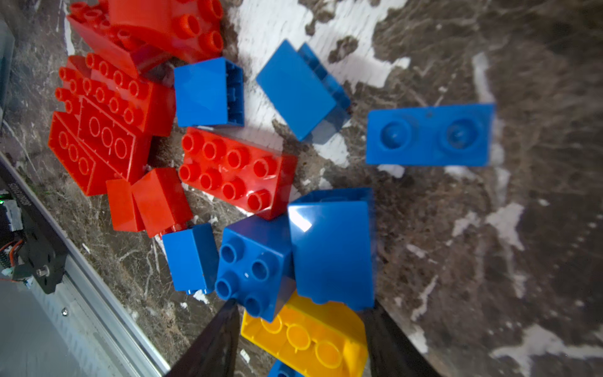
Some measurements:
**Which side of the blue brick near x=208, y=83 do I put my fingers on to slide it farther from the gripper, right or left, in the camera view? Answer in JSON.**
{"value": "right"}

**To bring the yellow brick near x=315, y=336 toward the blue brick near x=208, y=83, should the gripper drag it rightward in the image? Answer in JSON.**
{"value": "no"}

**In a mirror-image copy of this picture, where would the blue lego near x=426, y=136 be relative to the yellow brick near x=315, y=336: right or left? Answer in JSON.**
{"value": "left"}

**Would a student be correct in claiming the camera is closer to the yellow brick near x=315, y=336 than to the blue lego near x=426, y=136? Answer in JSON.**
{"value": "no"}

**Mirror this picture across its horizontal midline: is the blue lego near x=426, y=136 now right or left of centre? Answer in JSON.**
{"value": "right"}

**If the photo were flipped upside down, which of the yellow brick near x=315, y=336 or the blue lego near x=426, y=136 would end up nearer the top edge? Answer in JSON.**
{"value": "the yellow brick"}

